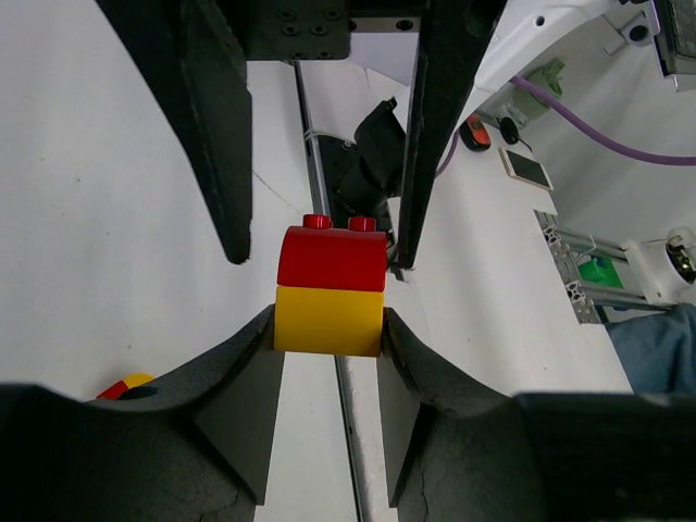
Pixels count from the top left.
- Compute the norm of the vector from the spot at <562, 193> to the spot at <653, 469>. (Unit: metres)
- 1.610m
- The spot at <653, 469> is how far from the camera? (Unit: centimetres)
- 3.0cm
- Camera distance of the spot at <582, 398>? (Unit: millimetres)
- 34mm
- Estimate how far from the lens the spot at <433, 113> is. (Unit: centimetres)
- 10.9cm
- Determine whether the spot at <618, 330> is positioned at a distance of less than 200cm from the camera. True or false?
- true
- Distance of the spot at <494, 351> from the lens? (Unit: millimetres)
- 598mm
